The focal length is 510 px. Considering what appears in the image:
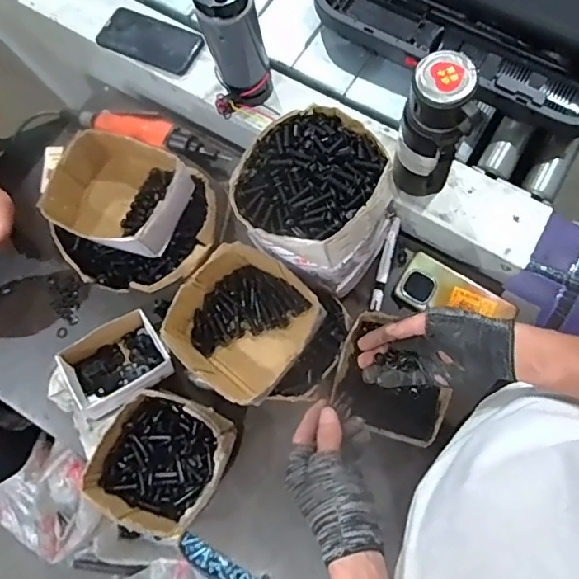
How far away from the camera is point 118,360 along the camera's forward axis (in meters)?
0.76

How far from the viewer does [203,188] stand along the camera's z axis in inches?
28.41

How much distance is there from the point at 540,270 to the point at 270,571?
2.485 feet

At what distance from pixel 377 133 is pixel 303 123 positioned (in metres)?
0.23

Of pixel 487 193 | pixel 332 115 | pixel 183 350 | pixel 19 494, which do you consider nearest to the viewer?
pixel 332 115

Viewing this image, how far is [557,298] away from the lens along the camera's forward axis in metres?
1.03

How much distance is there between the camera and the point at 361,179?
0.51 metres

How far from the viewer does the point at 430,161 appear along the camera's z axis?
575 millimetres

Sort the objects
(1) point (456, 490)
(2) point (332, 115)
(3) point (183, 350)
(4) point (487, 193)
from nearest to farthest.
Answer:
1. (1) point (456, 490)
2. (2) point (332, 115)
3. (3) point (183, 350)
4. (4) point (487, 193)

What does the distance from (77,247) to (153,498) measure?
343 millimetres

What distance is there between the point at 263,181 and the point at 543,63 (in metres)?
0.48

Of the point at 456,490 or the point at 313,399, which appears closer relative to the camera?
the point at 456,490

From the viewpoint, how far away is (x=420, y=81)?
1.544 ft

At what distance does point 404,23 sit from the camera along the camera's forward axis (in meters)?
0.71

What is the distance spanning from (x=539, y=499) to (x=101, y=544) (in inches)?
45.17

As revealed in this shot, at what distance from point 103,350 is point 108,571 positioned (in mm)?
771

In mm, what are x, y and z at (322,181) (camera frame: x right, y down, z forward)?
(36, -116, 511)

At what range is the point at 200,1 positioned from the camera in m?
0.56

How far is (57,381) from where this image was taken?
759 millimetres

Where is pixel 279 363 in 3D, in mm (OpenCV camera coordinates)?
(-8, 84, 649)

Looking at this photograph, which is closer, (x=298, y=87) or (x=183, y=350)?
(x=183, y=350)

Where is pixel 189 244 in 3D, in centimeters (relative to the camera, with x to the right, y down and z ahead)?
(-13.8, -7.1, 73.5)

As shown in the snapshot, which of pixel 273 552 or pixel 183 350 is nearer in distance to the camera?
pixel 183 350
